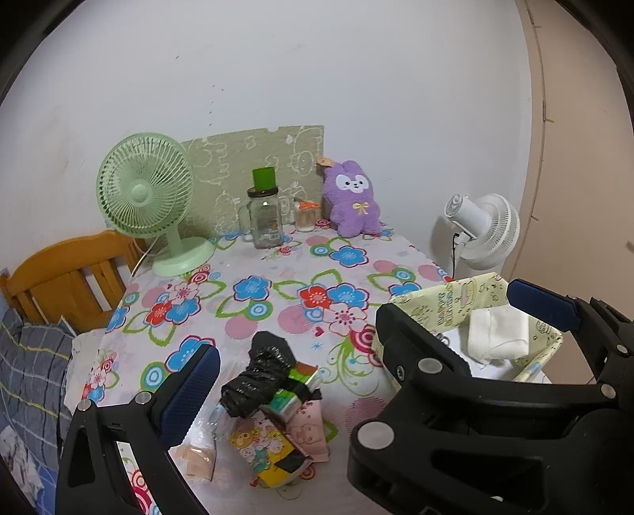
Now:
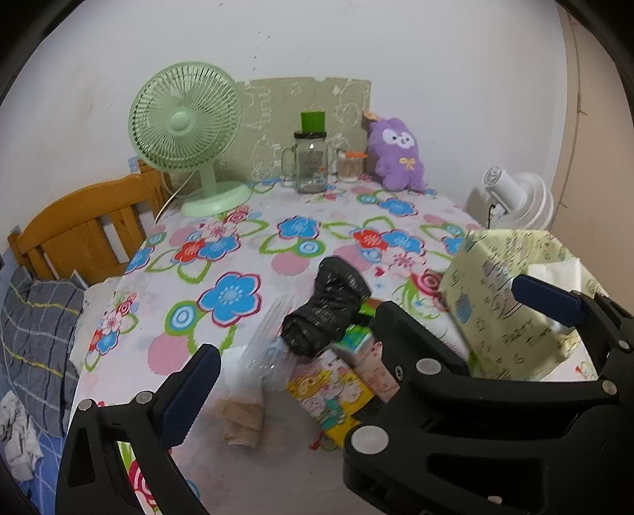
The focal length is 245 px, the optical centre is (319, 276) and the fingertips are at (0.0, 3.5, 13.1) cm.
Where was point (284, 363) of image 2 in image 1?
[225, 421]
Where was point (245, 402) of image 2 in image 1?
[201, 447]
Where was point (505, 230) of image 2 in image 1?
[436, 286]
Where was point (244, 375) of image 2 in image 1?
[198, 428]
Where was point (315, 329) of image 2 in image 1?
[243, 398]
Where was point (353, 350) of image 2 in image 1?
[279, 412]
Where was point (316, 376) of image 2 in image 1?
[249, 431]
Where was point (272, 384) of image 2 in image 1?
[217, 436]
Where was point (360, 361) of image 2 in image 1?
[289, 419]
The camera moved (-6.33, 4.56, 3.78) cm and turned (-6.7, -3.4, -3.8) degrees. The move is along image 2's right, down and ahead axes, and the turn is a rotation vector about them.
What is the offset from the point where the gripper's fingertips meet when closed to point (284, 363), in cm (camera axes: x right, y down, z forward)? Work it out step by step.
Match in image 1: (225, 421)
Lens distortion: too large to triangulate
Depth by eye ≈ 18.4 cm
Right of the camera ≈ -2.8 cm
Down from the camera ≈ 6.9 cm
From the fingertips = (right, down, depth) - fingertips = (-2.8, 6.9, 18.4) - (0.0, 3.5, 13.1) = (-2.8, 3.4, 5.3) cm
Would the fingertips close on that exact spot? no
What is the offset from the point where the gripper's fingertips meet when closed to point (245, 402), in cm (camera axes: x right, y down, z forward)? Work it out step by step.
Match in image 1: (201, 447)
Lens distortion: too large to triangulate
Depth by eye ≈ 17.2 cm
Right of the camera ≈ -6.0 cm
Down from the camera ≈ 10.1 cm
From the fingertips = (right, down, depth) - fingertips = (-6.0, 10.1, 17.2) - (0.0, 3.5, 13.1) = (-6.0, 6.6, 4.1) cm
Would the fingertips close on that exact spot? no
